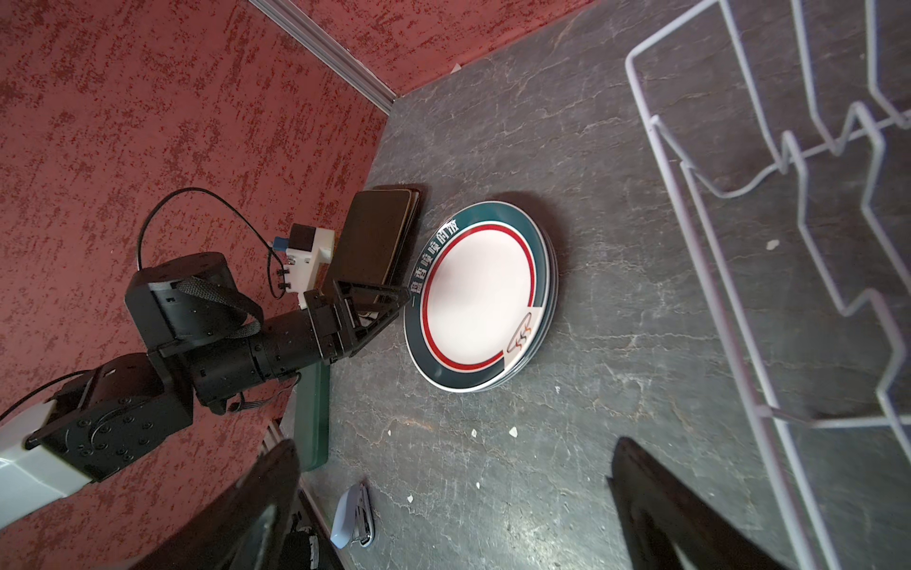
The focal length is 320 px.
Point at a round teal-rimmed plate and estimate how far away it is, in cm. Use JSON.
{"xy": [478, 309], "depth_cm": 37.2}
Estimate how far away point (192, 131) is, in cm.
54.9
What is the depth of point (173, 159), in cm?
53.7
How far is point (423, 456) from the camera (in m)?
0.376
